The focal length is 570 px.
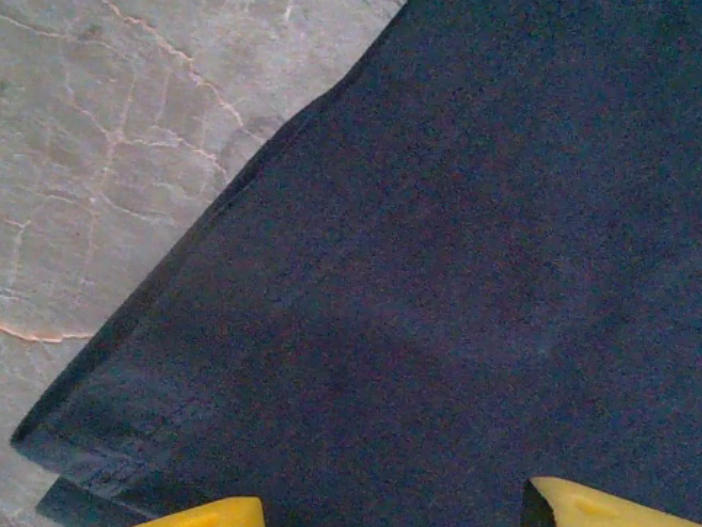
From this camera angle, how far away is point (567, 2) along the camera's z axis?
0.119 m

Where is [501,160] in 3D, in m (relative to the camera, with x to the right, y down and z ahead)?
(0.032, -0.022, 0.122)

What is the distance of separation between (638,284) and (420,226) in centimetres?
5.1

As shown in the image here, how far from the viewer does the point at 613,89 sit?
12.0 centimetres

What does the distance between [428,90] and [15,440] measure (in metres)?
0.127

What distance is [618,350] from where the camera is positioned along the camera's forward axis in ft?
0.415

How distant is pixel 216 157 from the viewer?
0.134m

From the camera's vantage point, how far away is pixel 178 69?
0.435 ft

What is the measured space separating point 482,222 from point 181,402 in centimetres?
7.8

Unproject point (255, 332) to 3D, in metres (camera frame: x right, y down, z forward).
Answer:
(-0.021, 0.015, 0.126)

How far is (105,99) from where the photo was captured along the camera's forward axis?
0.439 feet

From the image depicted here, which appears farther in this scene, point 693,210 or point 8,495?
point 8,495

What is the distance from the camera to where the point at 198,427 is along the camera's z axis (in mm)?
129

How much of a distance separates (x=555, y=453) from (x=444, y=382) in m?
0.032

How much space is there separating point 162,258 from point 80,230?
0.064 ft

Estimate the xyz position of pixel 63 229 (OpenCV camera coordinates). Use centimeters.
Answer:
(-6.7, -0.8, 13.7)

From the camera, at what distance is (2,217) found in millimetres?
137

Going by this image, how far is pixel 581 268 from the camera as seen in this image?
12.4cm

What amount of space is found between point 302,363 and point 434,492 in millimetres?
44
